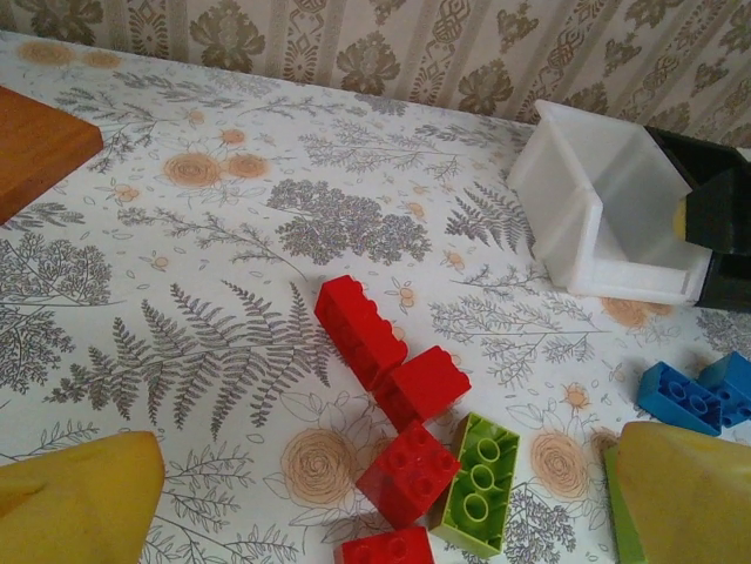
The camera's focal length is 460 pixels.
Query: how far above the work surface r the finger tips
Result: 15.4 cm
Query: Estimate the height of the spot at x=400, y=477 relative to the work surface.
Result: 3.8 cm
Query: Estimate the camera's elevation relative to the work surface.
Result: 24.4 cm
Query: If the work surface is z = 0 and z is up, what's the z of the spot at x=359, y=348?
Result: 2.4 cm
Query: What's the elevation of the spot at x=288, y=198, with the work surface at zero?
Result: 0.0 cm
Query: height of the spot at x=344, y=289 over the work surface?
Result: 3.1 cm
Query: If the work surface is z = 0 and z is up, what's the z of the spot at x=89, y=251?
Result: 0.0 cm
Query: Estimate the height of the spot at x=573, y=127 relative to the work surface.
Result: 7.1 cm
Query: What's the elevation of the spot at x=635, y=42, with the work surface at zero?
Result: 10.9 cm
